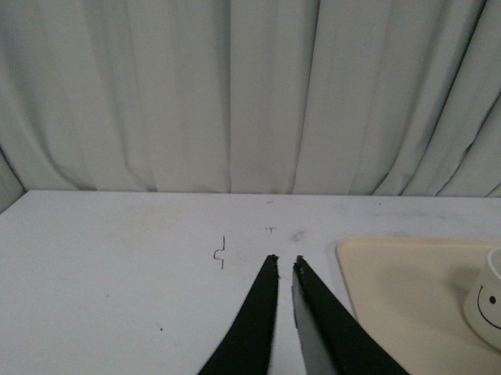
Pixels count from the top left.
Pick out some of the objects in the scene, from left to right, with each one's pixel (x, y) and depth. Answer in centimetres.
- white curtain: [363, 97]; 48.5 cm
- beige plastic tray: [409, 294]; 41.2 cm
- white smiley face cup: [482, 304]; 34.5 cm

